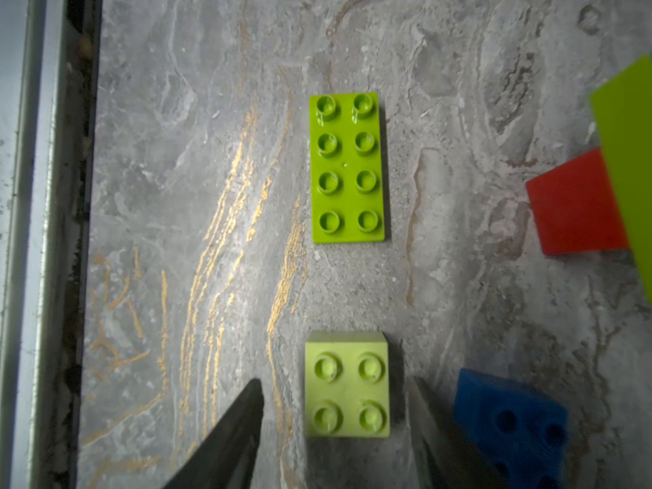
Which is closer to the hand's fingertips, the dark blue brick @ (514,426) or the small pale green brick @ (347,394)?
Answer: The small pale green brick.
